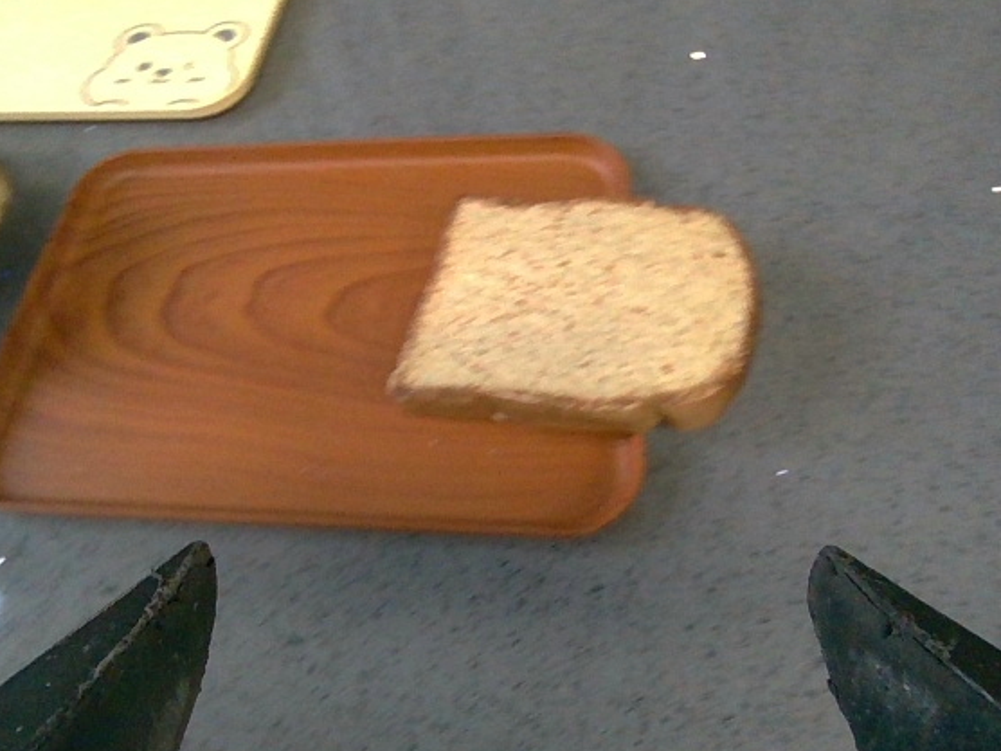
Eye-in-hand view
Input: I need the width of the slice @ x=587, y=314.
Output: roughly 5.6 inches
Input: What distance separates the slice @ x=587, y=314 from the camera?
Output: roughly 12.0 inches
